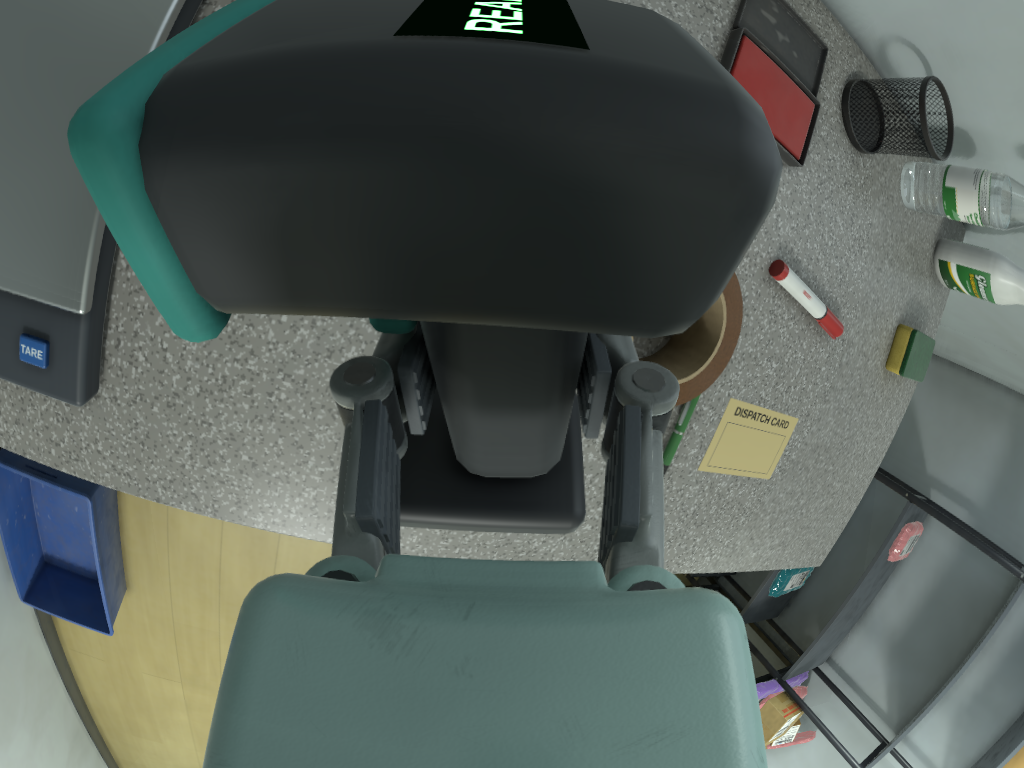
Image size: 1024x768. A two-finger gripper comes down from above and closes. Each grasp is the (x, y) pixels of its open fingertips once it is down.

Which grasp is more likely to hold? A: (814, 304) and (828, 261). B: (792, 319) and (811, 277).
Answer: B

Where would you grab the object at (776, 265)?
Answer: [[798, 318], [813, 285]]

